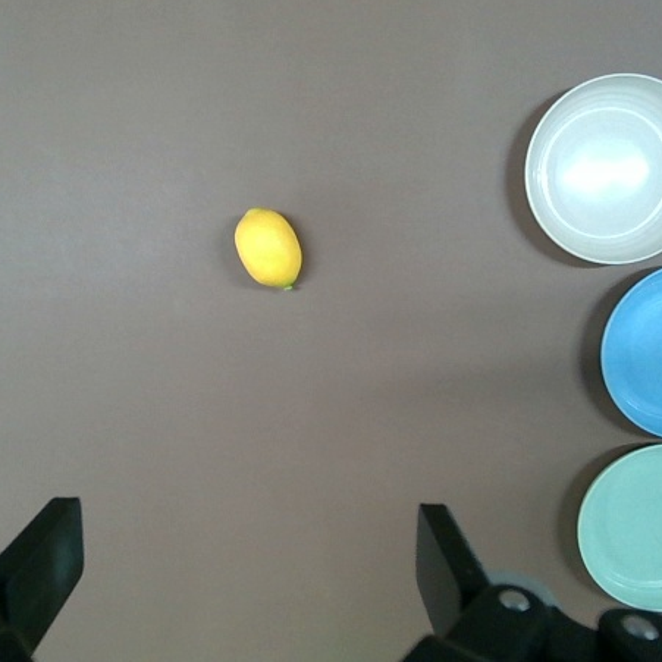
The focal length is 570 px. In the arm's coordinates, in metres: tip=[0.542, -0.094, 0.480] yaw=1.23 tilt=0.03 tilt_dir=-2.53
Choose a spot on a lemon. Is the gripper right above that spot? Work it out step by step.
Lemon: at (267, 242)
Spot straight below the gripper: (288, 340)
Offset right in the image: about -0.018 m
Offset up in the image: about 0.106 m
Image right, in the arm's axes = (cos(yaw), sin(yaw)) = (cos(1.23), sin(1.23)) = (0.334, 0.942)
Image up, in the arm's axes = (-sin(yaw), cos(yaw)) = (-0.942, 0.334)
Move = offset right * image right + offset up * image up = -0.018 * (0.334, 0.942) + 0.106 * (-0.942, 0.334) = (-0.106, 0.018) m
Goal = tip + move = (0.542, -0.094) + (-0.106, 0.018) = (0.436, -0.076) m
Length of the move = sqrt((-0.106)^2 + 0.018^2) = 0.108 m
Lined up (within 0.02 m)? 0.108 >= 0.02, so no
